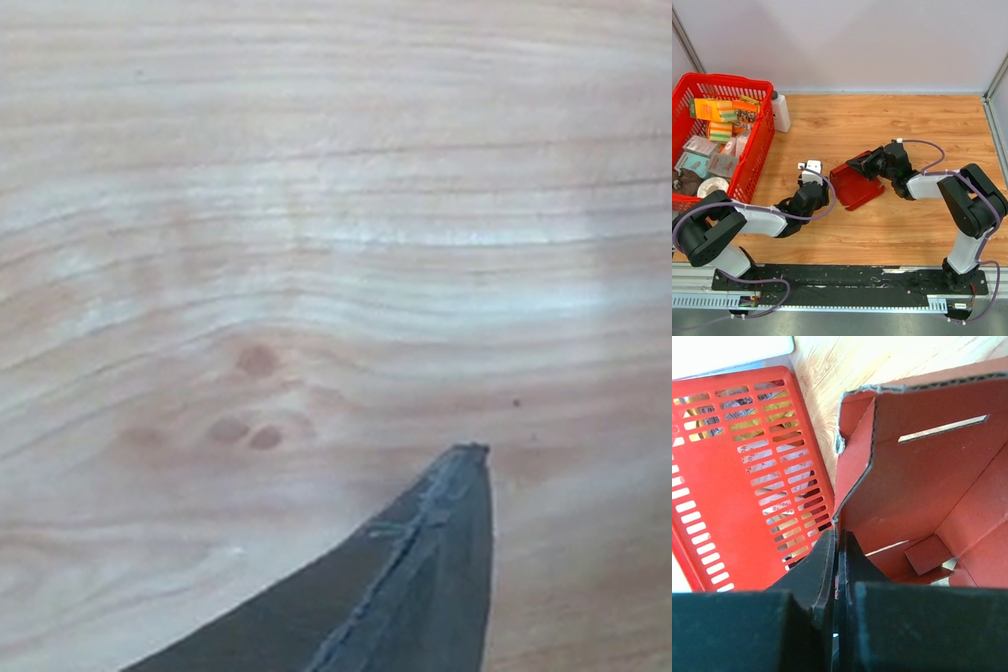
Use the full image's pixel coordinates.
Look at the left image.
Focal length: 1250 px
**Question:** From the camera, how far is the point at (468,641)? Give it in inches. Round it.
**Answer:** 5 inches

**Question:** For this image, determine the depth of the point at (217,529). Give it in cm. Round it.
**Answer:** 18 centimetres

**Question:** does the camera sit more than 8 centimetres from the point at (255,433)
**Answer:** Yes

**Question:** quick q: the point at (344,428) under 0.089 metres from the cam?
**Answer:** No

